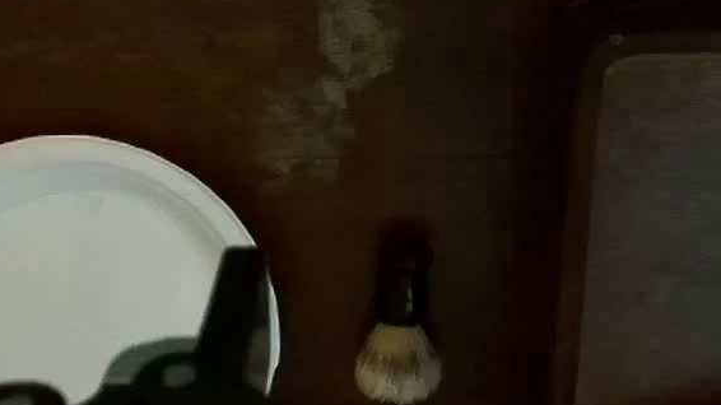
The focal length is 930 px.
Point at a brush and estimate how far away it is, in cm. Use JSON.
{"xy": [398, 364], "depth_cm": 60.7}
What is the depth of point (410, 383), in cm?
60.6
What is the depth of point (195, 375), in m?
0.12
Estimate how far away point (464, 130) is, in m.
0.59
